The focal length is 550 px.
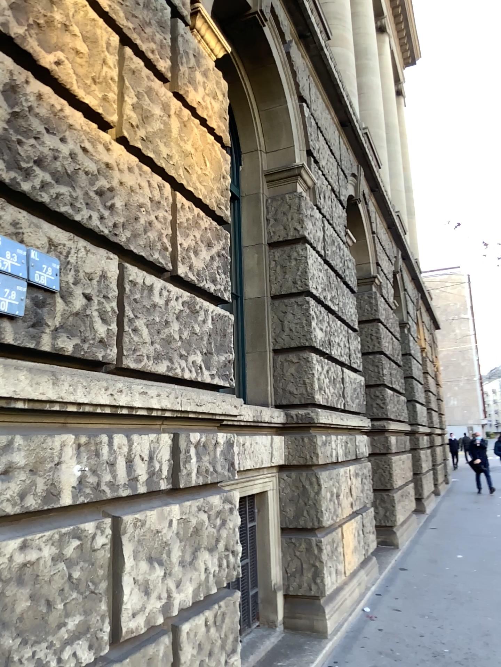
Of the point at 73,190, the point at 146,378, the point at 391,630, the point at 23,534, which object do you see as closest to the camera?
the point at 23,534

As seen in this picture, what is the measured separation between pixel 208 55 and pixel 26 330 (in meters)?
2.38

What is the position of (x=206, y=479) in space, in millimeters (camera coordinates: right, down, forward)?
(-216, 766, 2771)

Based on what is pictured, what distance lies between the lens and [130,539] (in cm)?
213

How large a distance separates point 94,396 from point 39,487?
1.21 feet

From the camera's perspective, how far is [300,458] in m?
4.79

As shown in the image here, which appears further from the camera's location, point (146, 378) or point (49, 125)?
point (146, 378)

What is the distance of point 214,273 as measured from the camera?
319 cm

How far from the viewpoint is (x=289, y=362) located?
4867mm

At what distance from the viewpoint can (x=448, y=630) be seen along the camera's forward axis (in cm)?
450

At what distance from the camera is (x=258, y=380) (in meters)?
4.92

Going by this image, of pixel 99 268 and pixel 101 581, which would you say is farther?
pixel 99 268

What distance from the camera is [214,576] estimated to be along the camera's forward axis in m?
2.72

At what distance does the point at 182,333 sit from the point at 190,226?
0.60 meters

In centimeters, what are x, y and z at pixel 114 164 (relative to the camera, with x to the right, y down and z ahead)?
(-57, -68, 234)

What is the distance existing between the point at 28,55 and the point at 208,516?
213 cm

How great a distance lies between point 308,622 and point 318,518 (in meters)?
0.85

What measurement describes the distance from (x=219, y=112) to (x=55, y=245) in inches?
76.5

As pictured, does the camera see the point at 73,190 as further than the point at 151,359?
No

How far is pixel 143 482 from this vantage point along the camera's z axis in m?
2.26

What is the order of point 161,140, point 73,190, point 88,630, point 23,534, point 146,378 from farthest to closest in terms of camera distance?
1. point 161,140
2. point 146,378
3. point 73,190
4. point 88,630
5. point 23,534

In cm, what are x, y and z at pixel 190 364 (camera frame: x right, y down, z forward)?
(-29, 19, 278)

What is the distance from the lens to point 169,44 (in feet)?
9.51
